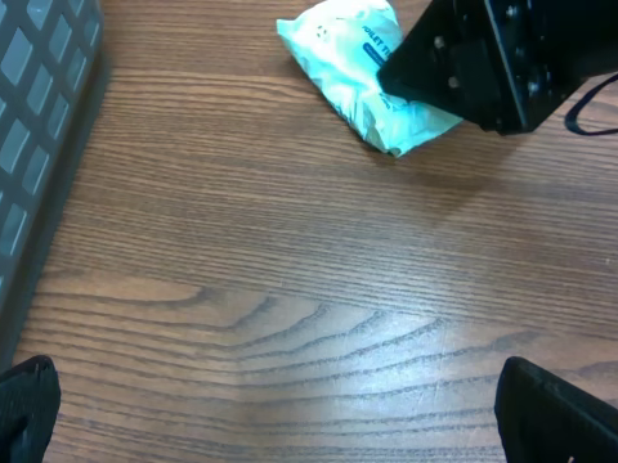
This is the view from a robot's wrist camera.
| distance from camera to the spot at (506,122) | 18.4 cm. |
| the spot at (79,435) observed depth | 21.0 cm. |
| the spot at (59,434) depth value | 21.0 cm. |
